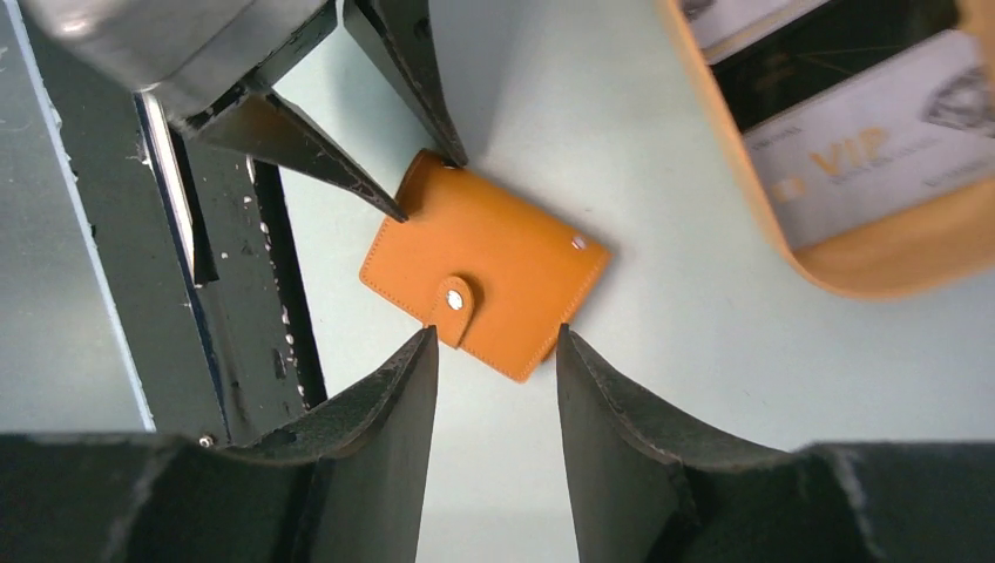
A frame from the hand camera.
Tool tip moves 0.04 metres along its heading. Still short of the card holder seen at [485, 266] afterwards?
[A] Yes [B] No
A
